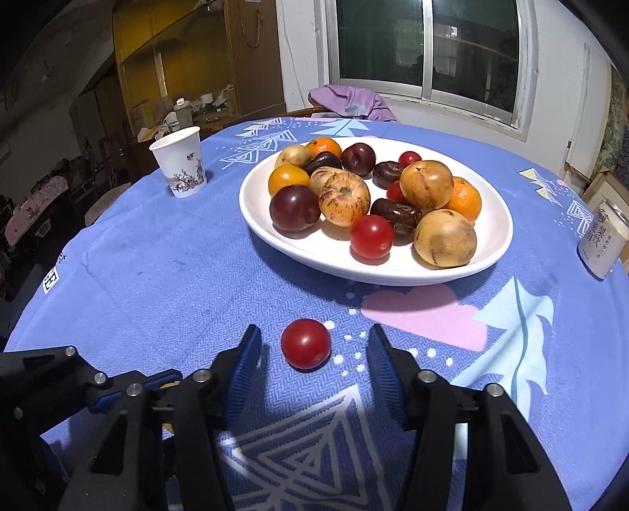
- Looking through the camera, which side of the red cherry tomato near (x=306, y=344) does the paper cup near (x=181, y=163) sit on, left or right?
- left
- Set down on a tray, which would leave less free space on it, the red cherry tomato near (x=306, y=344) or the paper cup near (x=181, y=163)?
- the paper cup
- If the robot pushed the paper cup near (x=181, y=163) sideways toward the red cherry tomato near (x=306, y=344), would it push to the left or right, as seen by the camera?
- right
